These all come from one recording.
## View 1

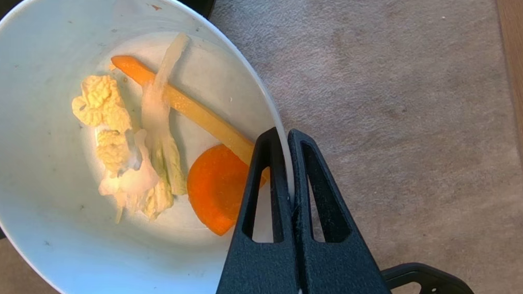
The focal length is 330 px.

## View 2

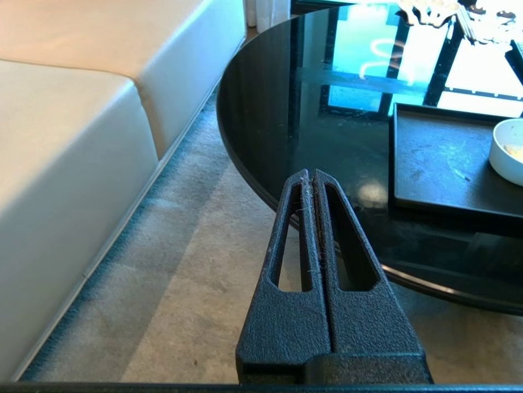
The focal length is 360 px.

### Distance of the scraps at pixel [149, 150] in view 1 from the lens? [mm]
Looks like 150 millimeters.

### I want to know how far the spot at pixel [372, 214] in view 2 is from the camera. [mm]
That's 477 millimeters.

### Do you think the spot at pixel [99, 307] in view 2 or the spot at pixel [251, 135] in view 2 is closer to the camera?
Going with the spot at pixel [251, 135] in view 2.

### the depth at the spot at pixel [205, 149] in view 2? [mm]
Close to 1286 millimeters.

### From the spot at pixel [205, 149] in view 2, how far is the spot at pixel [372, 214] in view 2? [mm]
Approximately 901 millimeters.

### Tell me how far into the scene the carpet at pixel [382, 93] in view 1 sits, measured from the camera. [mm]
Close to 727 millimeters.

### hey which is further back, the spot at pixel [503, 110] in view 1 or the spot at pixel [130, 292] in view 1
The spot at pixel [503, 110] in view 1, I'd say.

